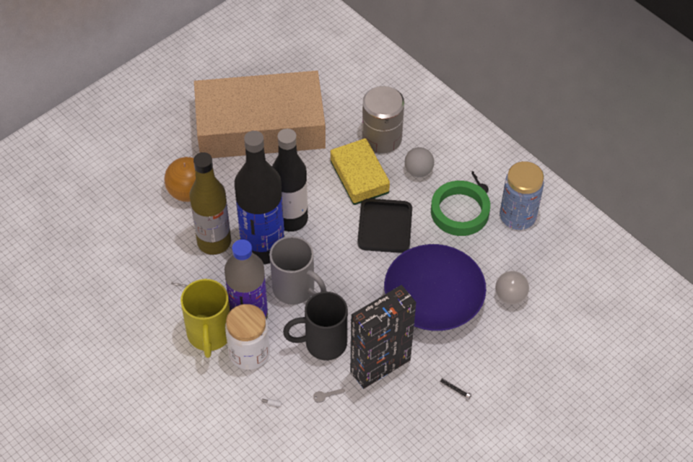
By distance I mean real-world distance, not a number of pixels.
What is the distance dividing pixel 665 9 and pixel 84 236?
1.861m

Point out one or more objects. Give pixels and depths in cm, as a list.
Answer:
- jar [247,336]: 205.7 cm
- bolt [456,388]: 211.7 cm

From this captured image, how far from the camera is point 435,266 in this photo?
2.246 metres

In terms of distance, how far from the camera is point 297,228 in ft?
7.523

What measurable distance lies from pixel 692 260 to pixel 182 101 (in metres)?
1.318

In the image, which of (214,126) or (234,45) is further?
(234,45)

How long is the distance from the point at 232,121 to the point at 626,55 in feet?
4.815

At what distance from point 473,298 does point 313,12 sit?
72.5 cm

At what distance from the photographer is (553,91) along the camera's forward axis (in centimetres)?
337.7

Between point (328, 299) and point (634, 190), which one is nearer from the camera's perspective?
point (328, 299)

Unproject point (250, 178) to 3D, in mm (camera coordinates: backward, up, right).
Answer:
(-2085, 83, -152)

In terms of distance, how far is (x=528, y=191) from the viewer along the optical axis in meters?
2.207

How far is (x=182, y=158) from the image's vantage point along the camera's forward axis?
90.66 inches

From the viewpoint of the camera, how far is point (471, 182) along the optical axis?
2.330 m

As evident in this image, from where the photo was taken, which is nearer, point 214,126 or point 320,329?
point 320,329

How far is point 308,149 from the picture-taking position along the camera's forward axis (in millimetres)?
2399

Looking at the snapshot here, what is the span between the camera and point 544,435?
208.0 centimetres

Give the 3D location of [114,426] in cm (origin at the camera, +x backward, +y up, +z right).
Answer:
(-208.5, -31.1, -36.8)
